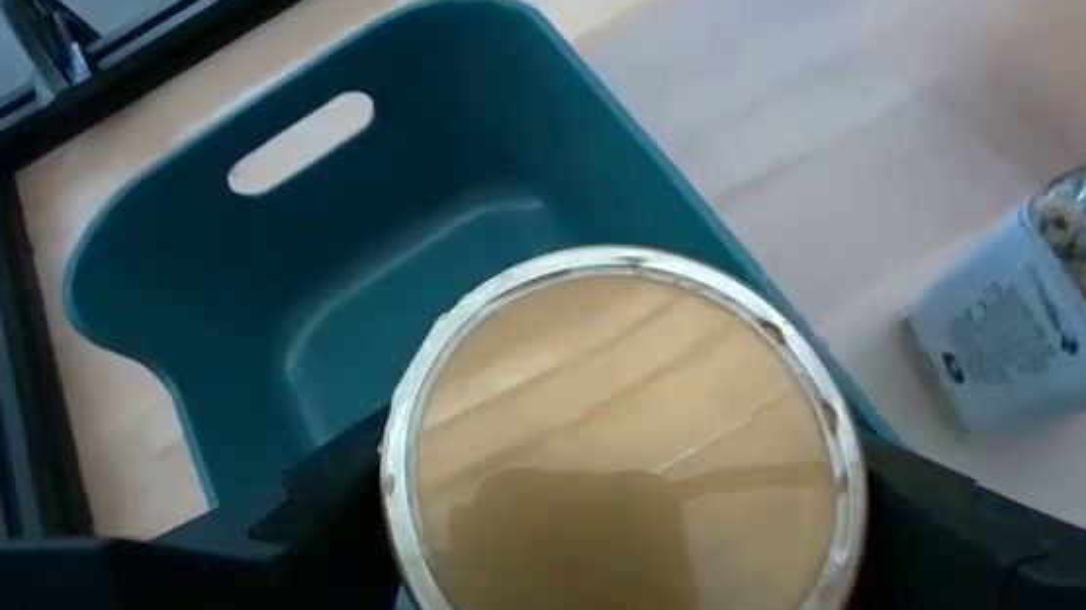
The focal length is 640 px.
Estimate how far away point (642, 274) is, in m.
0.09
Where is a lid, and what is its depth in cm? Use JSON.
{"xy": [623, 470], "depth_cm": 8.0}
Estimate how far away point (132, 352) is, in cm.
17.5
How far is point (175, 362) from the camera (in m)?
0.19
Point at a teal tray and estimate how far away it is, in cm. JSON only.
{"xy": [274, 294], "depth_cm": 22.1}
